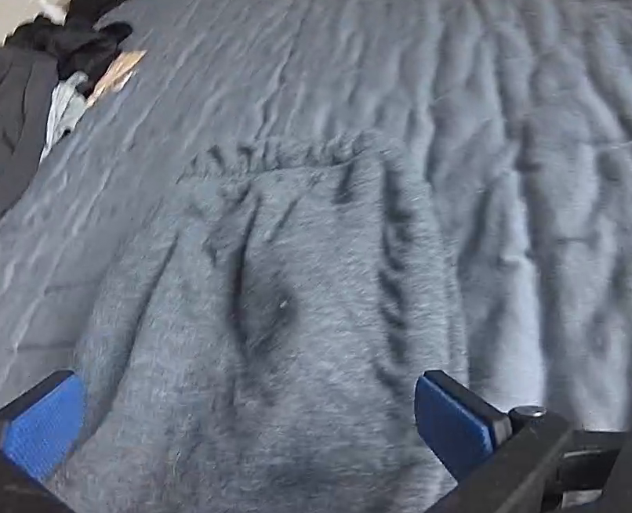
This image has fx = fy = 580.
Given 5 inches, is pixel (459, 350) nearer the camera than that? True or false? Answer: False.
Give the depth of pixel (7, 174) relative to the camera. In inches, please. Round it. Answer: 23 inches.
Say the depth of pixel (323, 154). In inches, please. Round it. Answer: 12 inches.
Tell me if pixel (147, 381) is nearer to the camera than 20 inches. True or false? Answer: True.
I'd like the distance from the camera to pixel (466, 236). In inches, please. Round it. Answer: 10 inches.
From where this photo was taken, how far away is pixel (301, 438)? In inches, please. Round it. Answer: 7 inches.
